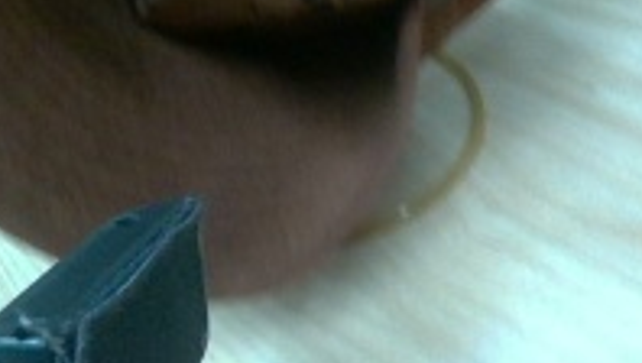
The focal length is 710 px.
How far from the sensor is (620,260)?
238 mm

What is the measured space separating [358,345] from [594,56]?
199 mm

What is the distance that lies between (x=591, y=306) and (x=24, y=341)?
0.654ft

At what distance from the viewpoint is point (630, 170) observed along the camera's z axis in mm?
271

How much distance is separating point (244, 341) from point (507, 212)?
108mm

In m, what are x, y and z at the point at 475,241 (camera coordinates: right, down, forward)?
(0.057, 0.022, 0.255)

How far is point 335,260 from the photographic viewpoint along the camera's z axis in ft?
0.852

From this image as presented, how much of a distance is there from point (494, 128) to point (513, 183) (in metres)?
0.037

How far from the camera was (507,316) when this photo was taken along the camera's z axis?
0.748 feet

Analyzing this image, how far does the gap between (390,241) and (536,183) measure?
6.5cm

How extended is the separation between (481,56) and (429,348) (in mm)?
177

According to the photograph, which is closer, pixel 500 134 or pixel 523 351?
pixel 523 351

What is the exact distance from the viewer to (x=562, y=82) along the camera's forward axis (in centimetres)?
32.4

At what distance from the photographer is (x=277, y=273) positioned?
8.53 inches

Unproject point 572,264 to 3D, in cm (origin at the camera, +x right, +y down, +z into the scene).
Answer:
(8.9, 2.9, 24.0)

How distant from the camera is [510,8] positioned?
0.383 meters

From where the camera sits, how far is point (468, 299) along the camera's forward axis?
23.6 cm

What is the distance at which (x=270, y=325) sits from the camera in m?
0.241

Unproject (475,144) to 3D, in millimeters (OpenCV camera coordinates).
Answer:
(66, -16, 297)
